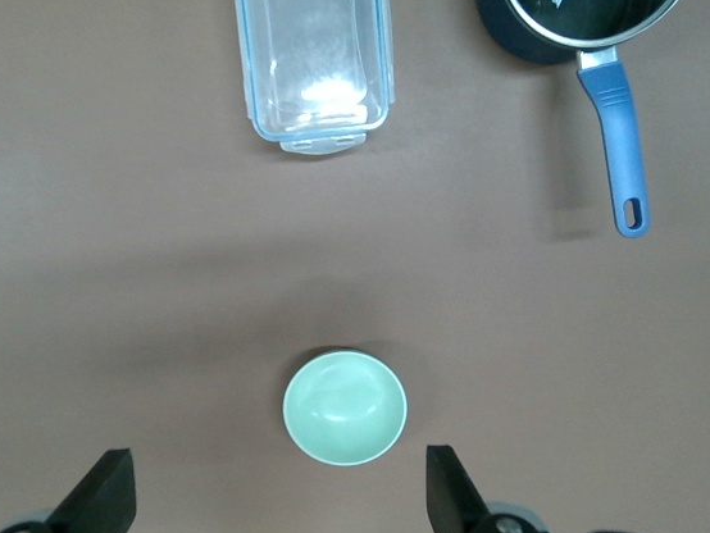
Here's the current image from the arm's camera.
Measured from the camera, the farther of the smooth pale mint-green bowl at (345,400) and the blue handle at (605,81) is the smooth pale mint-green bowl.
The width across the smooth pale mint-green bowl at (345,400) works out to 13 cm.
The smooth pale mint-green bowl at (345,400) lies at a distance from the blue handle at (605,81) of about 42 cm.
